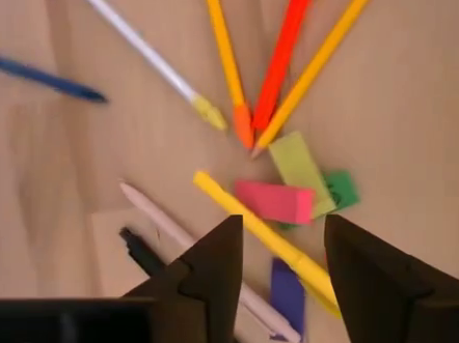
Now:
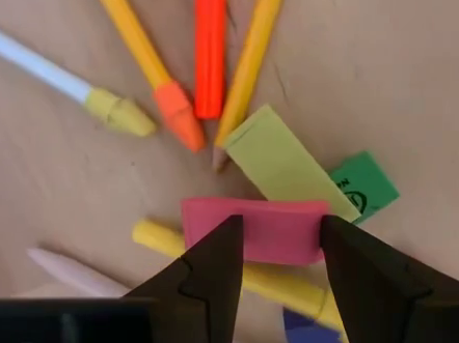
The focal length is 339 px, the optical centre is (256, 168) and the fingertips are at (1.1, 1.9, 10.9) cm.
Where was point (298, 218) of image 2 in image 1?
[299, 198]
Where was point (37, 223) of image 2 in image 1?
[132, 166]
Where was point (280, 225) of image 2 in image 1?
[287, 199]
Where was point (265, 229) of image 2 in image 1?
[277, 197]
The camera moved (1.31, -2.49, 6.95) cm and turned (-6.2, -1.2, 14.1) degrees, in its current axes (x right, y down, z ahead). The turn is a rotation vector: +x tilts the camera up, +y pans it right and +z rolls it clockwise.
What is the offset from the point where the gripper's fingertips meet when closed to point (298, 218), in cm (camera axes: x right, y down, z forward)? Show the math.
Match in image 1: (299, 198)
Lens distortion: small
With the camera's turn undone = (299, 198) rotated by (6.2, 1.2, -14.1) degrees = (308, 149)
Disparity in y = 149 − 218 = -69 px
Pixels from centre = 149 − 168 = -19 px
Depth = (focal length × move down − pixels from centre × move ahead) / disparity = (339 × (-2.49) − (-19) × 6.95) / (-69) = (-844.11 − (-132.05)) / (-69) = -712.06 / (-69) = 10.3 cm
Right of the camera = (x − centre x) × depth / focal length = (298 − 256) × 10.3 / 339 = 1.3 cm
Down from the camera = (y − centre y) × depth / focal length = (218 − 168) × 10.3 / 339 = 1.5 cm
From the fingertips = (right, down, depth) − fingertips = (1.3, 1.5, 10.3) − (1.1, 1.9, 10.9) = (0.2, -0.4, -0.6) cm
If I closed now, would that point be between the fingertips? yes
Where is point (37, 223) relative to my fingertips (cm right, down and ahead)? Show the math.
Match in image 1: (132, 166)
Lens distortion: small
With the camera's turn undone = (132, 166) rotated by (6.2, 1.2, -14.1) degrees = (138, 159)
Disparity in x = 138 − 37 = 101 px
Pixels from centre = 138 − 256 = -118 px
Depth = (focal length × move right − pixels from centre × move ahead) / disparity = (339 × 1.31 − (-118) × 6.95) / 101 = (444.09 − (-820.1)) / 101 = 1264.19 / 101 = 12.5 cm
Right of the camera = (x − centre x) × depth / focal length = (37 − 256) × 12.5 / 339 = -8.1 cm
Down from the camera = (y − centre y) × depth / focal length = (223 − 168) × 12.5 / 339 = 2.0 cm
From the fingertips = (right, down, depth) − fingertips = (-8.1, 2.0, 12.5) − (1.1, 1.9, 10.9) = (-9.2, 0.1, 1.6) cm
If I closed now, would that point be between the fingertips? no
